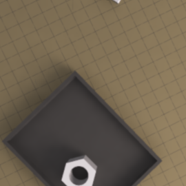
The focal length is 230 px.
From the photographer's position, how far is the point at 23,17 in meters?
0.268

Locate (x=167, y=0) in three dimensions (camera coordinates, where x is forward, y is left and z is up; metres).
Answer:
(0.254, -0.085, 0.105)

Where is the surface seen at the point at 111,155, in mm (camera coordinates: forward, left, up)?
(251, -22, -70)

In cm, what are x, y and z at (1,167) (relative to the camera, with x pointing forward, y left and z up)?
(26.5, 10.2, -8.4)

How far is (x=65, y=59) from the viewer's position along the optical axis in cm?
26.2

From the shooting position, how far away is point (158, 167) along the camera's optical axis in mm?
249

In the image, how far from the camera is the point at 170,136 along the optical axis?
249 millimetres

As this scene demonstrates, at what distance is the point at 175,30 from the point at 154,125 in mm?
110

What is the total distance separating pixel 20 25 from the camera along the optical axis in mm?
268

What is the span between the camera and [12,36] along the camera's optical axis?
0.269 metres

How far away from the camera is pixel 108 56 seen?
25.8cm

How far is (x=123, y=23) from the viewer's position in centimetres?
25.8

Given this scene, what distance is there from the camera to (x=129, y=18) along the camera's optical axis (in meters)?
0.258
